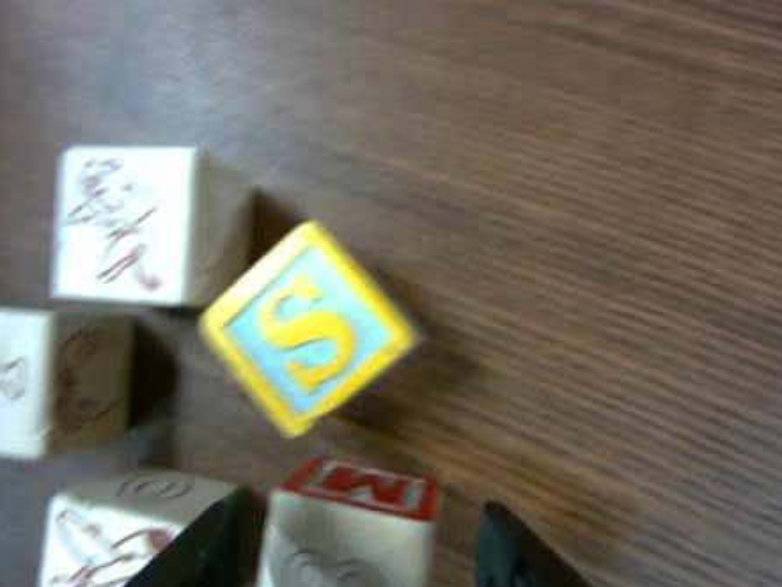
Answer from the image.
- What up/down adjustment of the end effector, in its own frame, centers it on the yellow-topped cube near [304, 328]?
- up: 2.5 cm
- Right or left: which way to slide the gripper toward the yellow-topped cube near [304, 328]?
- left
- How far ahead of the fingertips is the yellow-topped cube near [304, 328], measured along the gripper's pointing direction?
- 2.4 cm
